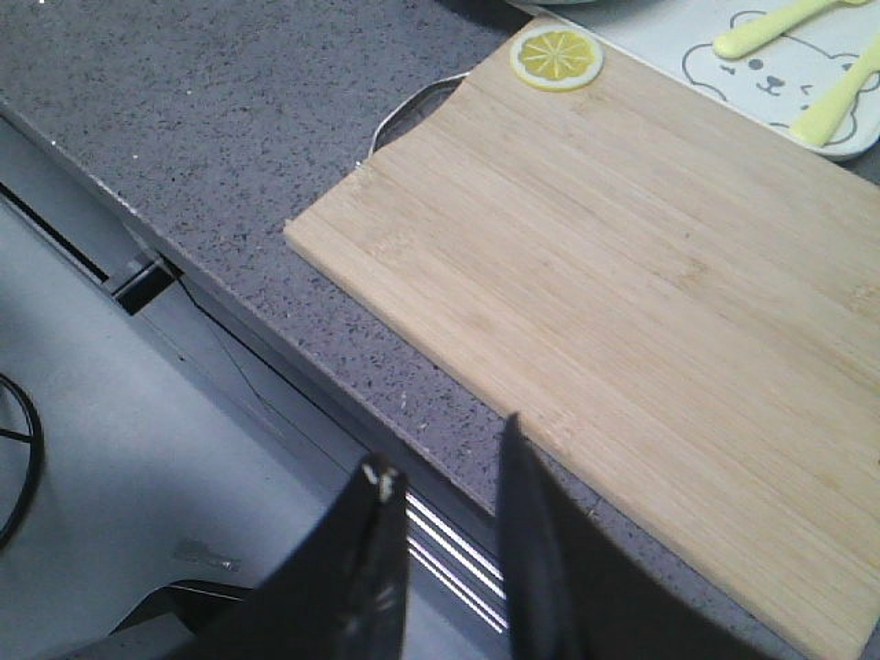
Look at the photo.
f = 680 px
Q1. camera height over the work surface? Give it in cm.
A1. Roughly 31.8 cm.

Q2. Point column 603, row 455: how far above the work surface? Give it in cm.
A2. Roughly 1.6 cm.

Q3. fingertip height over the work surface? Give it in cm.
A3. Roughly 20.1 cm.

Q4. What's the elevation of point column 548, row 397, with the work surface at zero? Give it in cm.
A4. Roughly 1.5 cm.

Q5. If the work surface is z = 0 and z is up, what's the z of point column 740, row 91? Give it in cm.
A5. Roughly 0.0 cm.

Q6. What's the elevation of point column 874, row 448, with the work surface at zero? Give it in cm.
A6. Roughly 1.7 cm.

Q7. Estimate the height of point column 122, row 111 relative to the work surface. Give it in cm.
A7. Roughly 0.0 cm.

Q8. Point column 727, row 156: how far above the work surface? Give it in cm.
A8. Roughly 1.6 cm.

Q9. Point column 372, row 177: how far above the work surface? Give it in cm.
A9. Roughly 1.5 cm.

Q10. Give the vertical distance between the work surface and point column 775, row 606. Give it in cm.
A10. Roughly 1.6 cm.

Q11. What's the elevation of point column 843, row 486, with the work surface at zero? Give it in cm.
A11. Roughly 1.7 cm.

